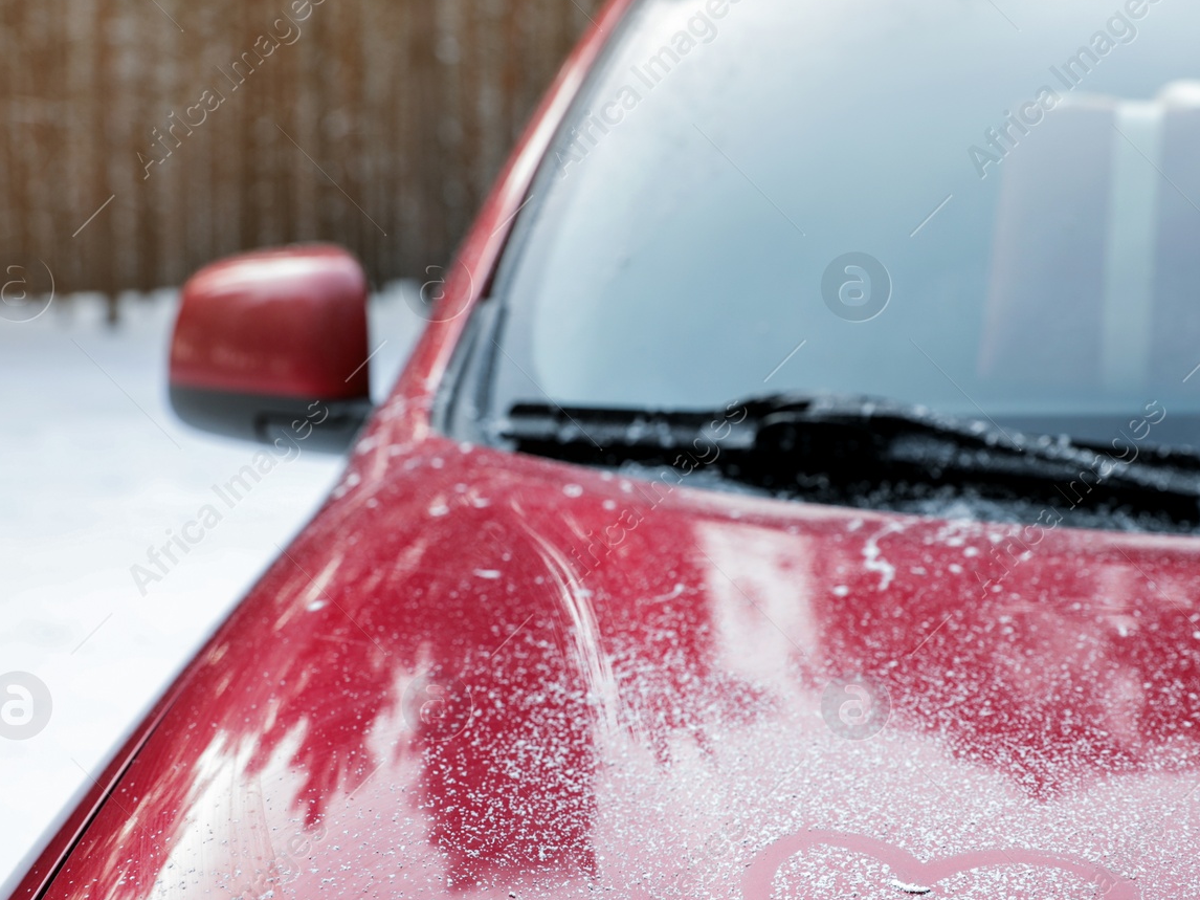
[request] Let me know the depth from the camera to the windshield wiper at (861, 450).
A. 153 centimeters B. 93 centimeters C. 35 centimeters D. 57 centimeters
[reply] A
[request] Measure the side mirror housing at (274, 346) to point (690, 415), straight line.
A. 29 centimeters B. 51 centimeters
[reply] B
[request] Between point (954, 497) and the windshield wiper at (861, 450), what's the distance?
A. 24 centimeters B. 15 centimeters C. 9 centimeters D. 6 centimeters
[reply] C
